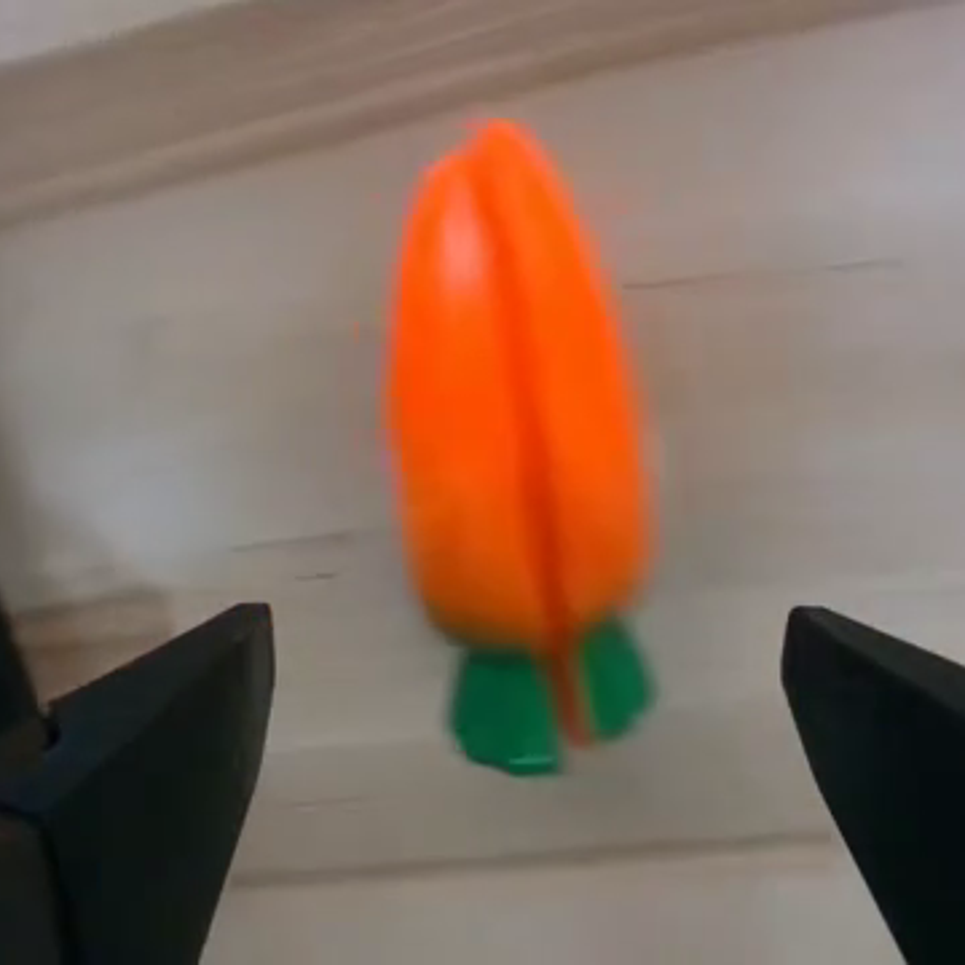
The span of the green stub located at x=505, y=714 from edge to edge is 17 millimeters.
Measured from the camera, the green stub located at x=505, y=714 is 139 millimeters away.
